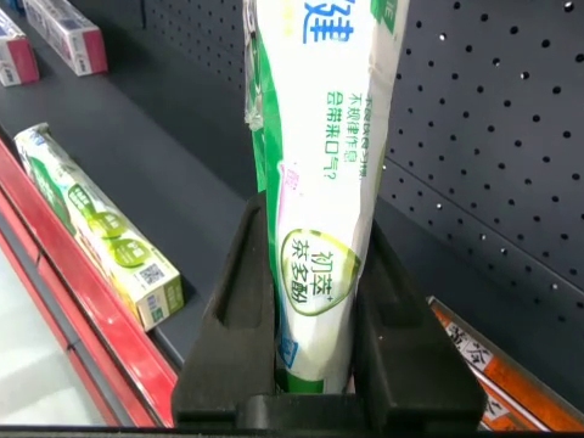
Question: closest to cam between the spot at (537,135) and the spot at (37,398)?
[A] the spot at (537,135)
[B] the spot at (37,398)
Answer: A

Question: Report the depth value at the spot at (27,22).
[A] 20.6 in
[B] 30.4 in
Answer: A

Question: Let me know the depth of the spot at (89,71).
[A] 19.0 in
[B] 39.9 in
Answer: A

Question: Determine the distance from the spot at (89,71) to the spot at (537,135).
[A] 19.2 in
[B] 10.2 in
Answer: A

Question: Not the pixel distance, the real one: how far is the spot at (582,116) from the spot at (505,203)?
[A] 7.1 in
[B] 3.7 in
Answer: B

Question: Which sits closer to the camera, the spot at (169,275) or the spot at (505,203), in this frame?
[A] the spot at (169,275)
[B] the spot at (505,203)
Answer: A

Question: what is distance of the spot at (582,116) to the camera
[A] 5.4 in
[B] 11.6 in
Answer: B

